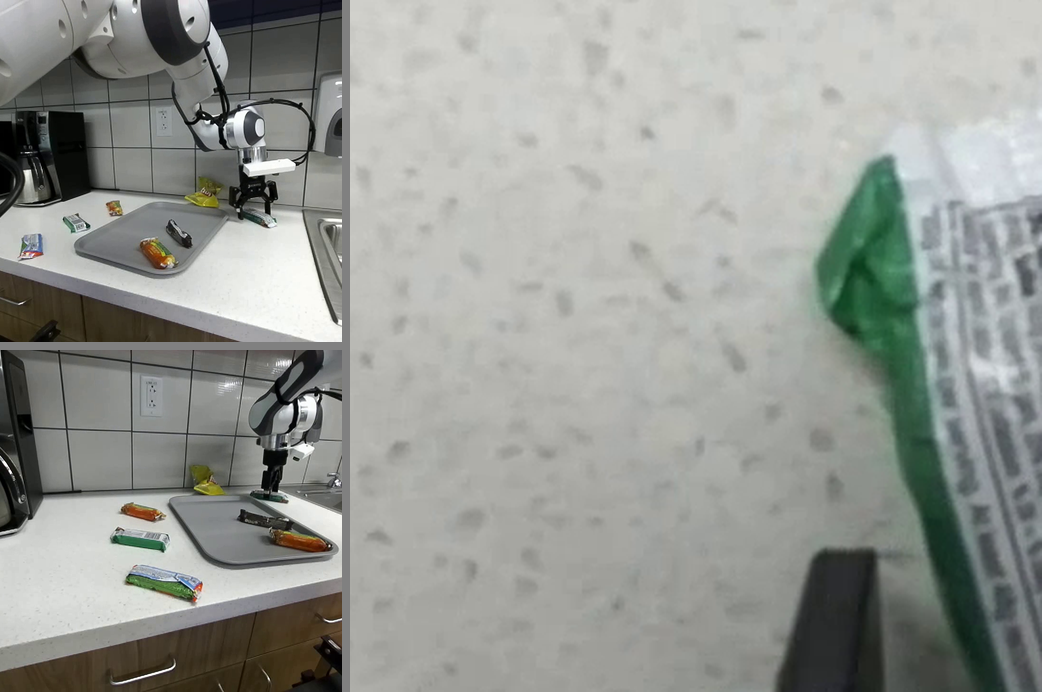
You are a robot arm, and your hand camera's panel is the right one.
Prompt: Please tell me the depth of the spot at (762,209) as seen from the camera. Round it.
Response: 0.17m

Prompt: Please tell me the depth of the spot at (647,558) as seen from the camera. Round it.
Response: 0.18m

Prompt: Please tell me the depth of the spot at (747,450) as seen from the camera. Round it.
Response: 0.18m

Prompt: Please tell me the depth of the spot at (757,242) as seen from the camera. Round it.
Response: 0.17m

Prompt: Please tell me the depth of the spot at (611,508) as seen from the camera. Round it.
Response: 0.18m

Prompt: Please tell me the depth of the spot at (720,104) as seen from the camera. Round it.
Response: 0.17m

